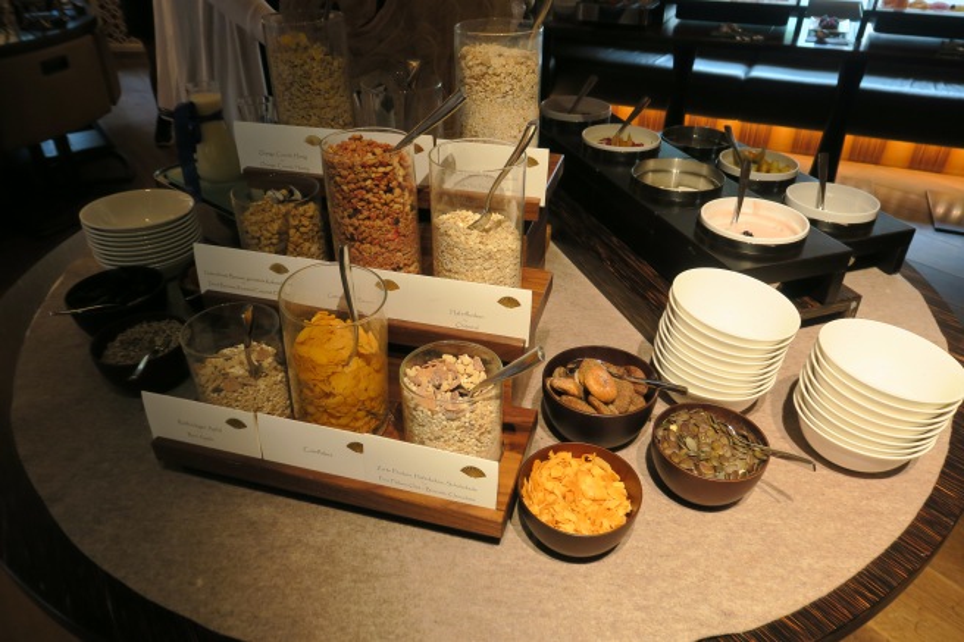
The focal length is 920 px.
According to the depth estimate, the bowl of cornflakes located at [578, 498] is 90.4 cm from the camera.
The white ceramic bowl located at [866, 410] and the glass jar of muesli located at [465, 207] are 47.5 cm apart.
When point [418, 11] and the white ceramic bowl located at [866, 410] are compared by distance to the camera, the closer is the white ceramic bowl located at [866, 410].
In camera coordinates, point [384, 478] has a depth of 92.1 cm.
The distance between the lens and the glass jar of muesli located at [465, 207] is 102.1 cm.
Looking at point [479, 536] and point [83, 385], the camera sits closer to point [479, 536].
